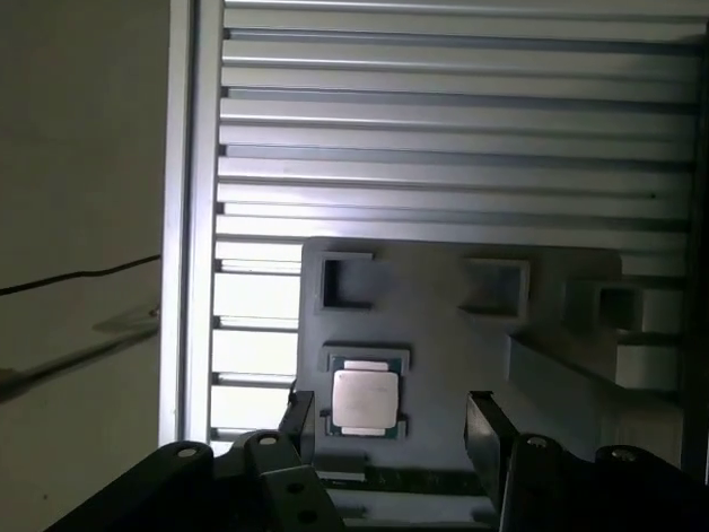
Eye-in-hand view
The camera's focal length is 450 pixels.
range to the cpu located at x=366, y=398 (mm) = 288
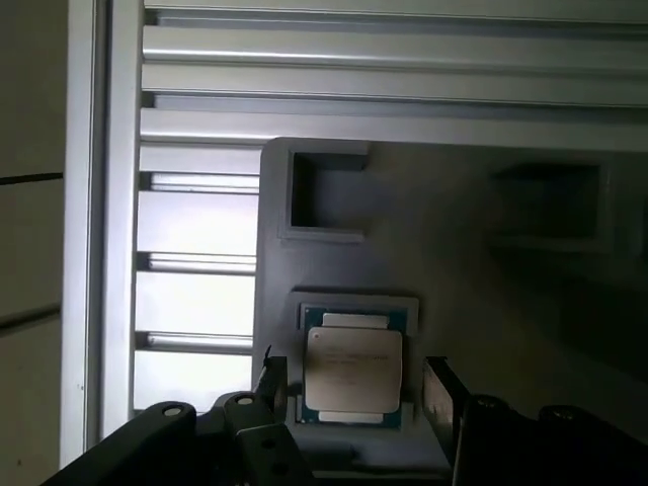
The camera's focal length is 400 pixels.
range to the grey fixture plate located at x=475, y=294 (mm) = 188
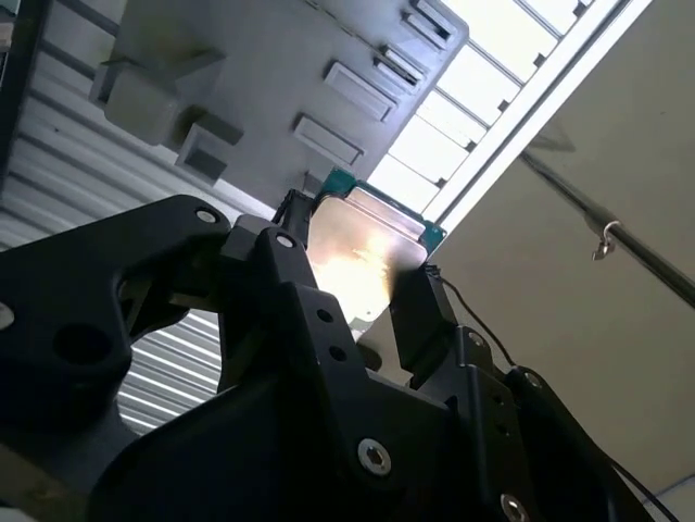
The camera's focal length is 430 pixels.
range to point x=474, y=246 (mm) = 1344
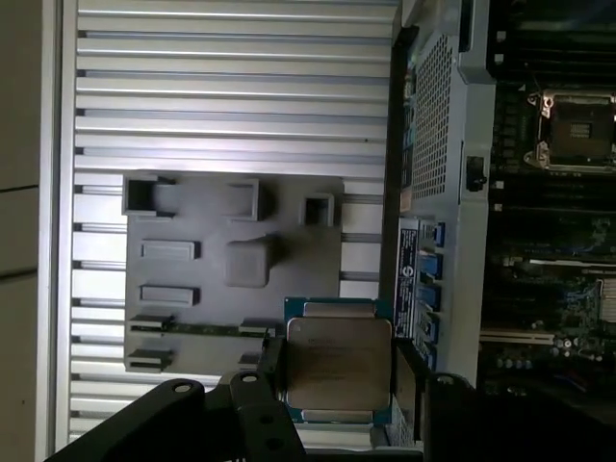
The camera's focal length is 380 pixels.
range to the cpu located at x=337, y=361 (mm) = 155
